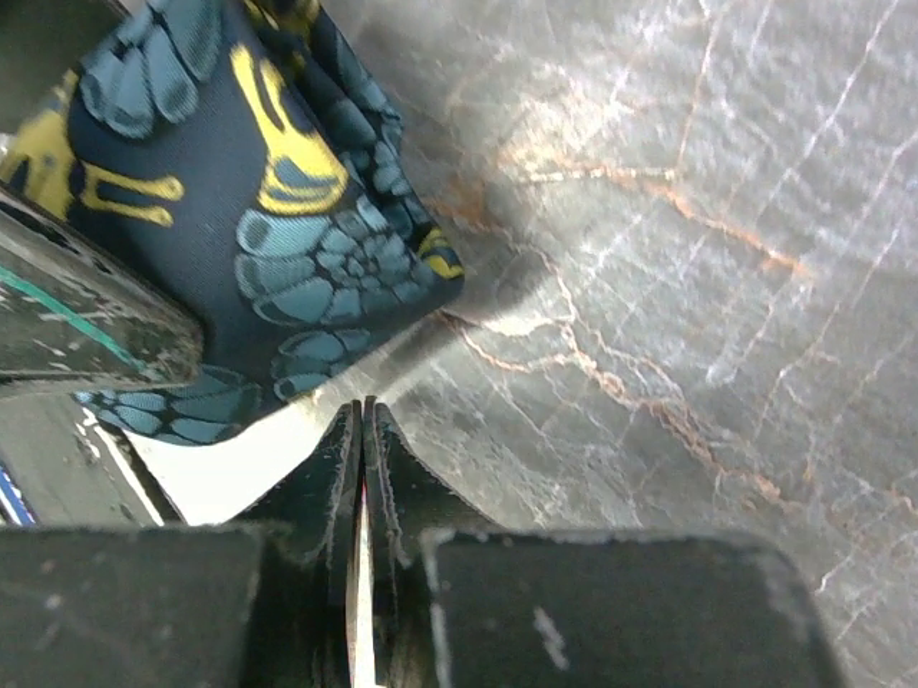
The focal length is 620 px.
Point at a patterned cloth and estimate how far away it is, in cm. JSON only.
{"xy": [205, 149], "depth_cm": 9.6}
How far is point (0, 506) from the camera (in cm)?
24.0
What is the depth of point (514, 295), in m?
0.14
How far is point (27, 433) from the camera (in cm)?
23.1
